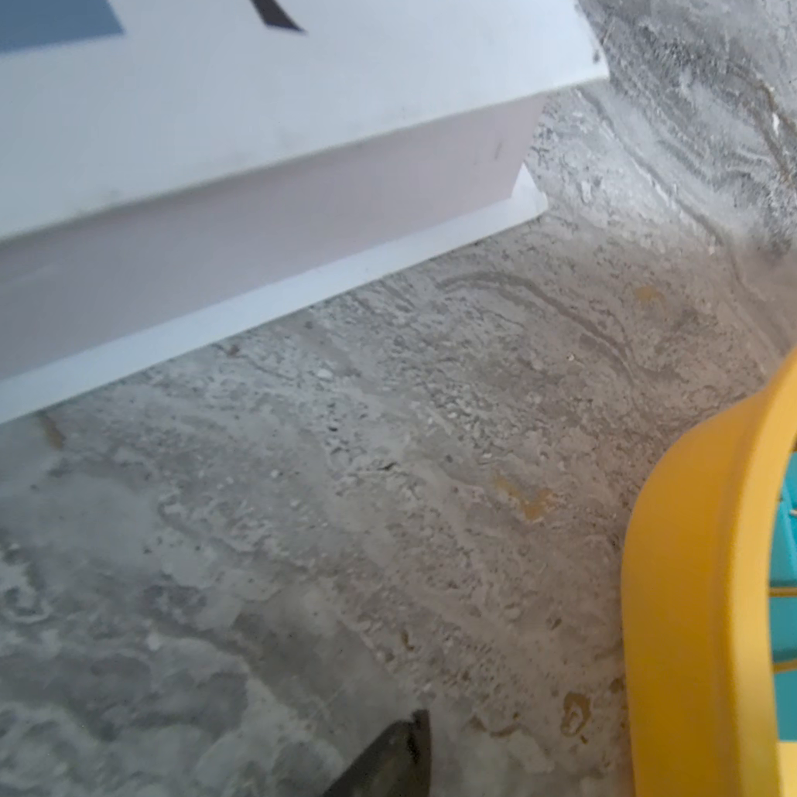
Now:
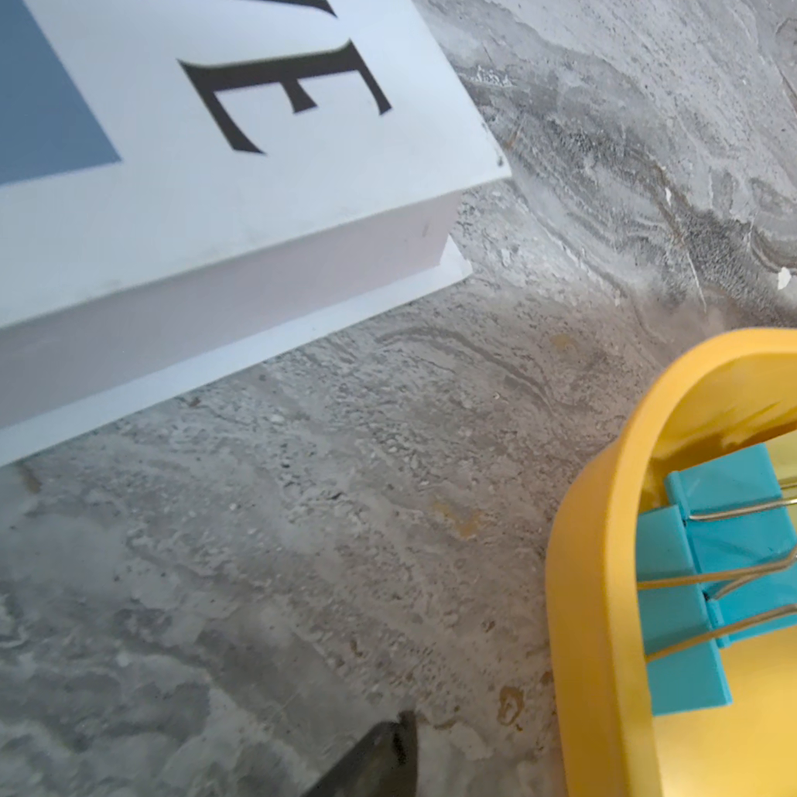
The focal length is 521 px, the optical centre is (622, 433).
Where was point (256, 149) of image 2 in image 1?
[293, 25]
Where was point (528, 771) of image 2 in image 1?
[593, 788]
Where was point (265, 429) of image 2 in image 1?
[310, 385]
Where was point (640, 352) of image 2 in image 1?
[735, 311]
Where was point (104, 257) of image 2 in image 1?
[100, 159]
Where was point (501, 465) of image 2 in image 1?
[574, 438]
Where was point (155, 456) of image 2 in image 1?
[189, 411]
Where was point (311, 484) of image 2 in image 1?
[361, 452]
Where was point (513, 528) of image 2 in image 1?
[585, 512]
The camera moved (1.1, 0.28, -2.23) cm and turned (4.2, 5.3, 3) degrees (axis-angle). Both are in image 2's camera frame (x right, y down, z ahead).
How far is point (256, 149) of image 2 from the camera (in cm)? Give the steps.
Same point in image 1: (293, 25)
Lens distortion: small, but non-square pixels can throw off triangulation
Estimated depth ~ 9.3 cm
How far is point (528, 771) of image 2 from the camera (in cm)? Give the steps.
Same point in image 1: (593, 788)
Lens distortion: small, but non-square pixels can throw off triangulation
Estimated depth ~ 13.0 cm
